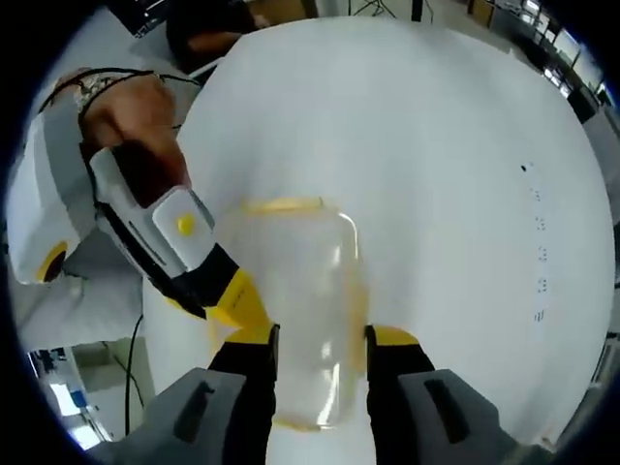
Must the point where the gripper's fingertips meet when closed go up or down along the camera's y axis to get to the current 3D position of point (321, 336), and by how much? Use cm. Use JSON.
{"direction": "down", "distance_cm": 4.4}

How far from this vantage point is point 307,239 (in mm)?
207

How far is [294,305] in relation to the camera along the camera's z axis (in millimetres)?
197

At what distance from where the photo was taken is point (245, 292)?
92mm

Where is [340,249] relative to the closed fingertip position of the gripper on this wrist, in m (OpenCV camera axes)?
(0.011, -0.043, 0.072)

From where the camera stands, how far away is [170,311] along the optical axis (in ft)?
0.733

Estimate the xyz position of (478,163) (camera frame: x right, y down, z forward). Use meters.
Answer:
(0.201, -0.092, 0.187)

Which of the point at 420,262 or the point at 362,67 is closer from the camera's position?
the point at 420,262

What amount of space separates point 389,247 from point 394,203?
4.5 centimetres

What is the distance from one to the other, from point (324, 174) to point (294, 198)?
4.1 cm

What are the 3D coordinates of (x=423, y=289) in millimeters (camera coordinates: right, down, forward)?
(104, 52, 178)

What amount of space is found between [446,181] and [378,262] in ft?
0.396

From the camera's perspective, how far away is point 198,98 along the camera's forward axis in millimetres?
305

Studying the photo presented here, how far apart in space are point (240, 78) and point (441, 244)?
42.7 cm

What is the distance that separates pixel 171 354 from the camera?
0.695ft

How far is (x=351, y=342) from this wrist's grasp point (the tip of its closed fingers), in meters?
0.075

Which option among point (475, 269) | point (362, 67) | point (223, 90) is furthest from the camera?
point (223, 90)

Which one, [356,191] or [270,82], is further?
[270,82]

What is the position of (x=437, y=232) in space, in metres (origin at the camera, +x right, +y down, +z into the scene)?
(0.122, -0.004, 0.185)

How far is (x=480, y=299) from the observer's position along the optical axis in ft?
0.532

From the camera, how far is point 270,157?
9.21 inches

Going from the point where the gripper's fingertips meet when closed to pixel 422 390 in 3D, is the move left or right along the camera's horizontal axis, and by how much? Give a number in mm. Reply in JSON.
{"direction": "right", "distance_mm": 24}

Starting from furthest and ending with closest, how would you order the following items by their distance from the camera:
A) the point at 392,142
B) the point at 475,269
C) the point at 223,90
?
the point at 223,90 > the point at 392,142 > the point at 475,269

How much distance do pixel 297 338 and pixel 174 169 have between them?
183 mm

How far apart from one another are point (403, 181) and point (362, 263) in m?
0.098

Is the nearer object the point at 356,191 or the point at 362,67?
the point at 356,191

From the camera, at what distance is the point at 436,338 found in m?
0.165
